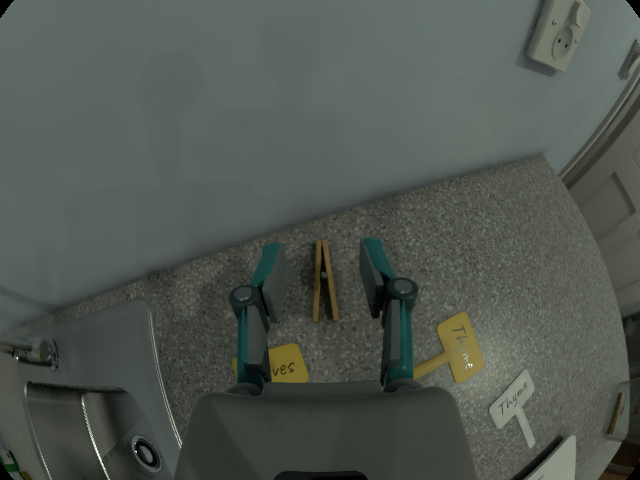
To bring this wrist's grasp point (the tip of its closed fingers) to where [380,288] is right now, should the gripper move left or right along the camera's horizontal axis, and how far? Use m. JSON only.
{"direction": "right", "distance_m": 0.026}

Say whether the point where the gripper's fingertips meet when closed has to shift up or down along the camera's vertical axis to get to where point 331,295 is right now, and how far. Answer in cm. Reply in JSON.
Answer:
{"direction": "down", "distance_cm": 2.8}

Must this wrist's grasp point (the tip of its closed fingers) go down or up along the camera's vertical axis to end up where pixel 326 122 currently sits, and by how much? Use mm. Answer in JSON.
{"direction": "up", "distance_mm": 89}

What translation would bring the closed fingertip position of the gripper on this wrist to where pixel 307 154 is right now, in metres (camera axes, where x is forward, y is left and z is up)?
(0.016, 0.010, 0.075)

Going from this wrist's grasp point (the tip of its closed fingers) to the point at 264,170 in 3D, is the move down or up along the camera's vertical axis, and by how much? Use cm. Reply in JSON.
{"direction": "up", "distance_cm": 6.4}

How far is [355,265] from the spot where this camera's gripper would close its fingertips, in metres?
0.079

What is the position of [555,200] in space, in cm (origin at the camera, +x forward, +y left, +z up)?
(22.9, -36.6, 6.1)

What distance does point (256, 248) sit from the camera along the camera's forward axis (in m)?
0.220

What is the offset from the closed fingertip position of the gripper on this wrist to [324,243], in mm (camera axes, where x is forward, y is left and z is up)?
(73, -2, 14)

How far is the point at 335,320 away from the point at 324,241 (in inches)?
2.75

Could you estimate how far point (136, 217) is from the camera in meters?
0.137

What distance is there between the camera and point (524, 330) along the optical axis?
6.53 inches

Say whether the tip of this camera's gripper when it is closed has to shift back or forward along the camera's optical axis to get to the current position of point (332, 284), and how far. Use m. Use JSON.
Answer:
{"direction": "forward", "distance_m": 0.057}

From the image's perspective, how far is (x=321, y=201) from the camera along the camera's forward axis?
8.18 inches

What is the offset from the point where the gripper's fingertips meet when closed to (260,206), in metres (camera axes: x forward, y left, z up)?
(0.049, 0.050, 0.044)

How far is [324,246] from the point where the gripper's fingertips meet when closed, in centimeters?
7.2

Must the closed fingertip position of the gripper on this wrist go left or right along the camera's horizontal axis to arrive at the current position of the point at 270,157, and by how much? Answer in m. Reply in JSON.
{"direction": "left", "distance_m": 0.034}

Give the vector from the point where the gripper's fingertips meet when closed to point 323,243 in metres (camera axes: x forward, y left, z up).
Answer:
(0.073, -0.001, 0.014)
